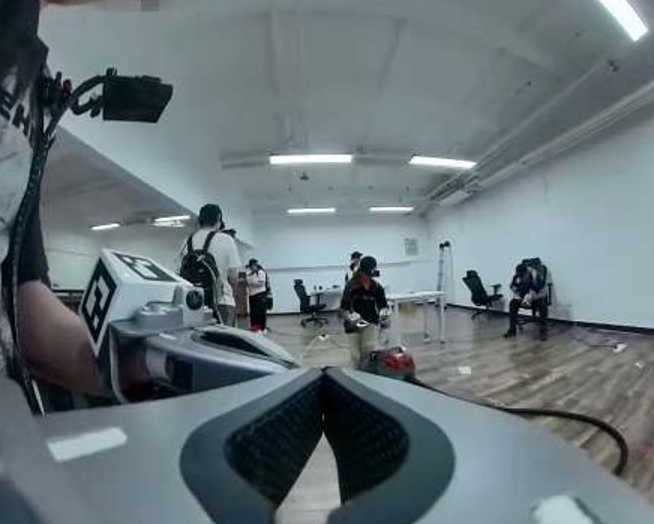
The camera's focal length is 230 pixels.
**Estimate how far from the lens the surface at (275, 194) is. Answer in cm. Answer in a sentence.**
In this image, the depth of the surface at (275, 194) is roughly 568.6 centimeters.

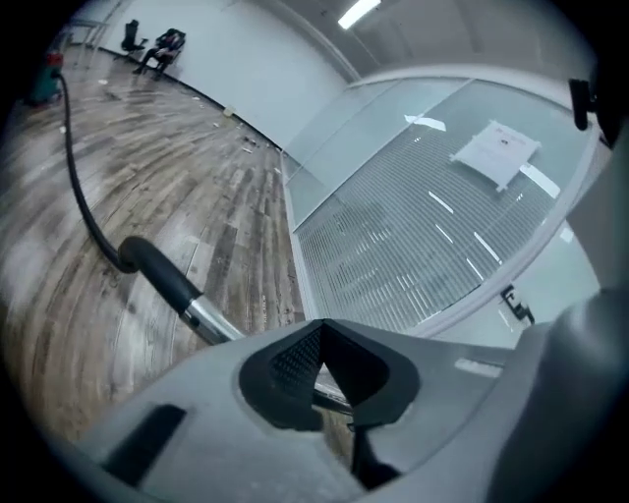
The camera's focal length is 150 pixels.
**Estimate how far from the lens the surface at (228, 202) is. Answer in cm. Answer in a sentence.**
In this image, the depth of the surface at (228, 202) is roughly 100.8 centimeters.

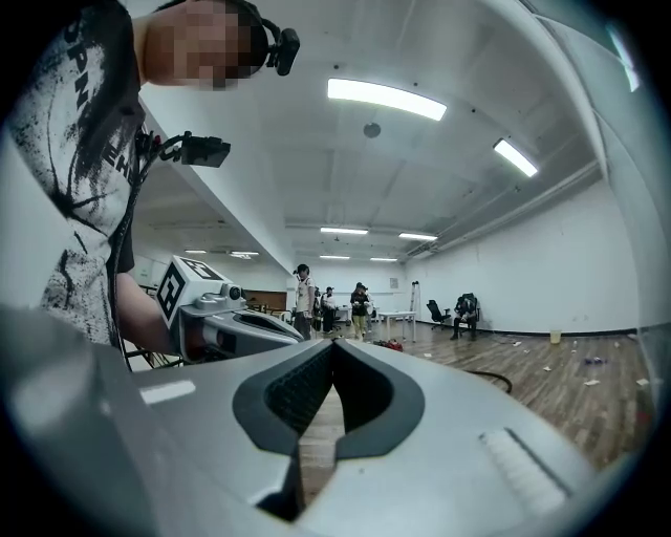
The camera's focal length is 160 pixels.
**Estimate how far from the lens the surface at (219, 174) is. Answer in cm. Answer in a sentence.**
In this image, the depth of the surface at (219, 174) is roughly 178.7 centimeters.

